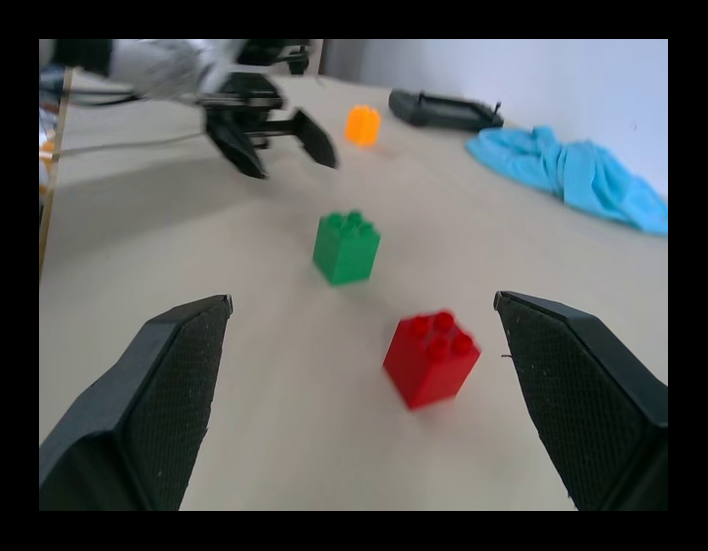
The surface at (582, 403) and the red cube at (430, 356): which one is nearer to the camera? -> the surface at (582, 403)
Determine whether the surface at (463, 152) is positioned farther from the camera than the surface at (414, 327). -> yep
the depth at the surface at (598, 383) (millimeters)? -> 64 mm
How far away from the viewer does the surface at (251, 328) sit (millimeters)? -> 228 mm
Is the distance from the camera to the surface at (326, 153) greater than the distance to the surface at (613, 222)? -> nope
